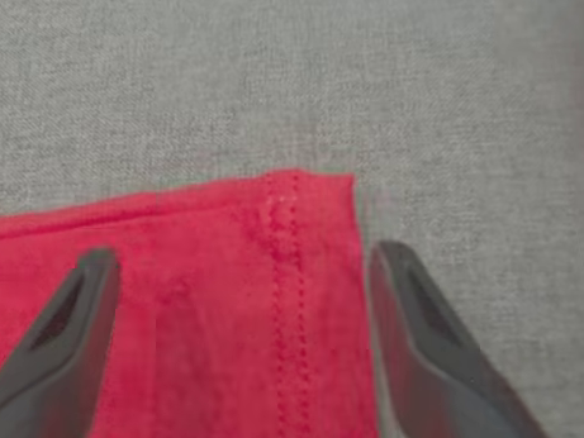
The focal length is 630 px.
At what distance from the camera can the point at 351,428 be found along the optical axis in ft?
0.395

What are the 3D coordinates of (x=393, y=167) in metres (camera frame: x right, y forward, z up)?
(0.023, 0.146, 0.012)

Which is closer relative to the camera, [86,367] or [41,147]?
[86,367]

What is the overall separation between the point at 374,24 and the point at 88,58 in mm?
80

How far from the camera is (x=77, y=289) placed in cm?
9.2

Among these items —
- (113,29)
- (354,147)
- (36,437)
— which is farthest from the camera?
(113,29)

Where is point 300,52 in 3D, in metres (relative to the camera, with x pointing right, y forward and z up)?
(0.002, 0.164, 0.044)

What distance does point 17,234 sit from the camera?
0.489ft

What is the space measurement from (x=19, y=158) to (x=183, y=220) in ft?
0.166

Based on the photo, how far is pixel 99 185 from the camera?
6.00 inches

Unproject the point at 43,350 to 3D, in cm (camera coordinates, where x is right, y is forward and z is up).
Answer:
(-3.3, 8.1, -1.8)

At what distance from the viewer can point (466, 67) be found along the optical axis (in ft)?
0.511

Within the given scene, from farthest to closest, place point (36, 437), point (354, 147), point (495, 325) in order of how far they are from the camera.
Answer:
point (354, 147), point (495, 325), point (36, 437)

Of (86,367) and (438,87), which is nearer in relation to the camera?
(86,367)

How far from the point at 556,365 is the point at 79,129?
0.124m

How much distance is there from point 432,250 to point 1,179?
4.28 inches

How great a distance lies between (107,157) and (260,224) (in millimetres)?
45

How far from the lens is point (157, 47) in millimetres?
171

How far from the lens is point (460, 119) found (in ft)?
0.492

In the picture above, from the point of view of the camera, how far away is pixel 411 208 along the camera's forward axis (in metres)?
0.141

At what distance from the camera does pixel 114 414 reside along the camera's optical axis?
0.413 ft

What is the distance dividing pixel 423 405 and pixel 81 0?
158 mm

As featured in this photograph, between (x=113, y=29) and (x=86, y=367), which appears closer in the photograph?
(x=86, y=367)
